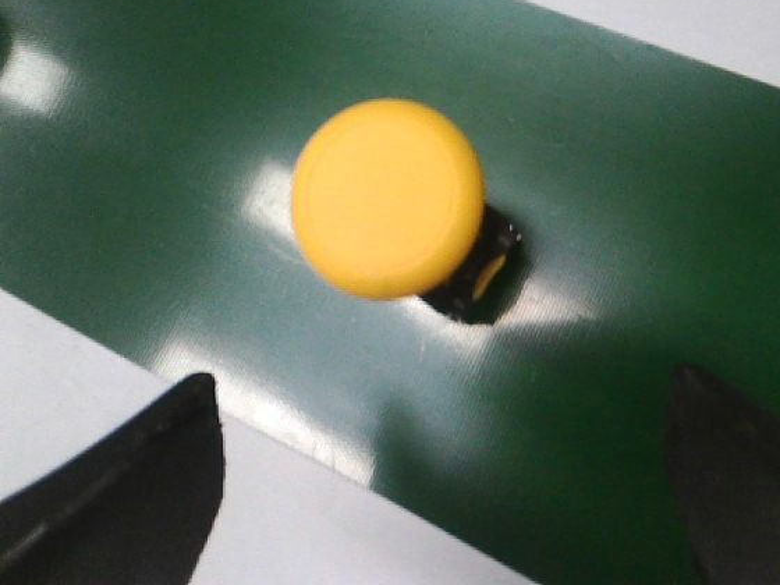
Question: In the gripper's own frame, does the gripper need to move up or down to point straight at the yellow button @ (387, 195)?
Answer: Move the gripper up.

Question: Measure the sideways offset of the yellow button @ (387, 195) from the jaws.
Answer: Around 1.3 centimeters to the left.

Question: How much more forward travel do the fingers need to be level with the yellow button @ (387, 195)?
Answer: Approx. 1.7 centimeters.

